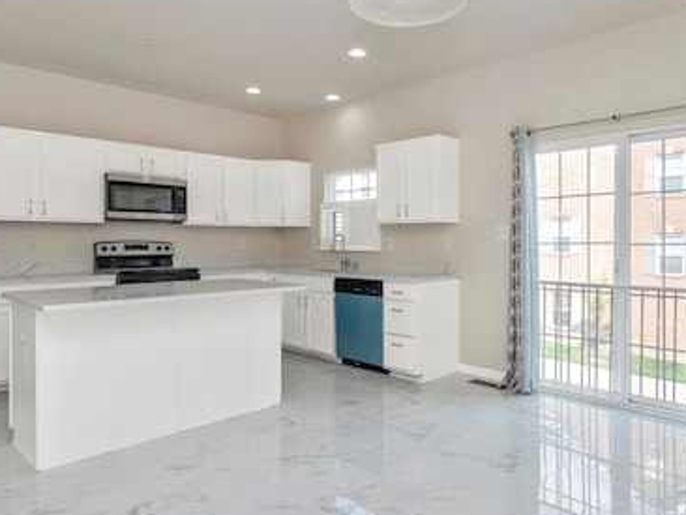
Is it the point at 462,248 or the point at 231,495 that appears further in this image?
the point at 462,248

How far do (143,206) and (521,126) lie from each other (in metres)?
3.63

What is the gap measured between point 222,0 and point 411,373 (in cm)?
326

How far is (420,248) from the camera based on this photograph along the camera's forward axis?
212 inches

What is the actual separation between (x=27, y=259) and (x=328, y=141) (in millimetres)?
3315

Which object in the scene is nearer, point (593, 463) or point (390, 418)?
point (593, 463)

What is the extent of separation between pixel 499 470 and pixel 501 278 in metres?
2.07

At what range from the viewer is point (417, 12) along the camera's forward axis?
2.09m

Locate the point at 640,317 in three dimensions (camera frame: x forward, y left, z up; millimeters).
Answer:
(3956, -2222, -446)

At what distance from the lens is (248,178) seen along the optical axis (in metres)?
6.26

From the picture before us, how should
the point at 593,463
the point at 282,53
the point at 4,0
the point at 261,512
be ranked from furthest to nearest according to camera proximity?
the point at 282,53, the point at 4,0, the point at 593,463, the point at 261,512

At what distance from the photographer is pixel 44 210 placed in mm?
4854

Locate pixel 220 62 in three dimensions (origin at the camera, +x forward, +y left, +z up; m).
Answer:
(4.77, 1.07, 1.72)

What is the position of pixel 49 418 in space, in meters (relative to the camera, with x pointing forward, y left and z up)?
(3.04, 1.59, -0.87)

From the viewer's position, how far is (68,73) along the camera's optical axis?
5.19 m

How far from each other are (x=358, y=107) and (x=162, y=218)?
7.90 ft

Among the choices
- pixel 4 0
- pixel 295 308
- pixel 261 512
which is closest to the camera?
pixel 261 512

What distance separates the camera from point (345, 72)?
500cm

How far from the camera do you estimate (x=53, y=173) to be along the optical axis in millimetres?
4886

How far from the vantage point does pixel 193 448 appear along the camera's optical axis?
329 cm

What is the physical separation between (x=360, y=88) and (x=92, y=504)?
4358mm

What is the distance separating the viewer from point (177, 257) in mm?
6059

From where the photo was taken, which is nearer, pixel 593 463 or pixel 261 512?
pixel 261 512
